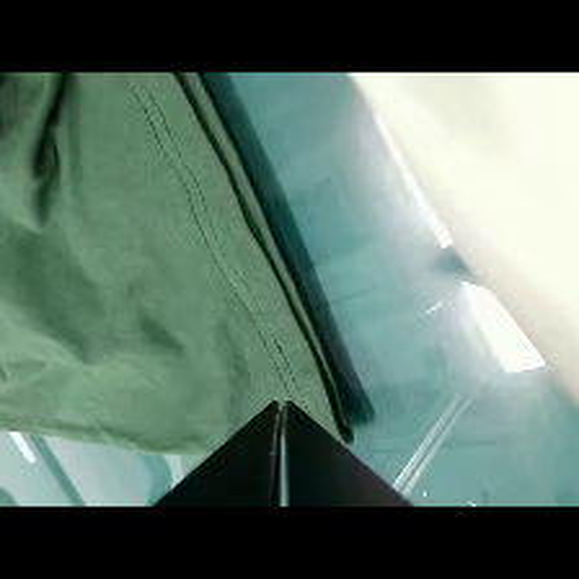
(1) Relative to the camera, is the surface at column 342, row 471 nearer than the surface at column 414, row 122? Return a boolean.
Solution: True
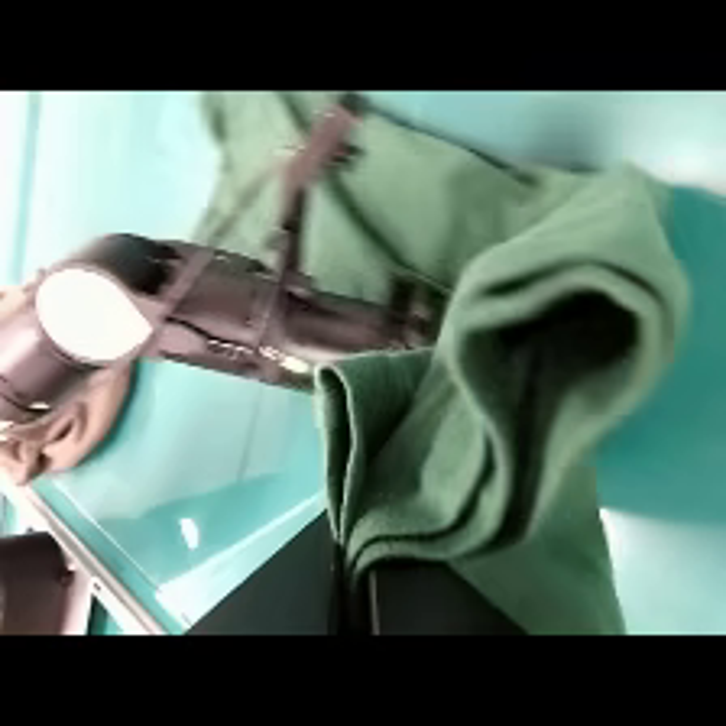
(2) Relative to the camera, is the surface at column 452, row 199 nearer than the surface at column 140, row 209? Return a boolean.
Solution: True
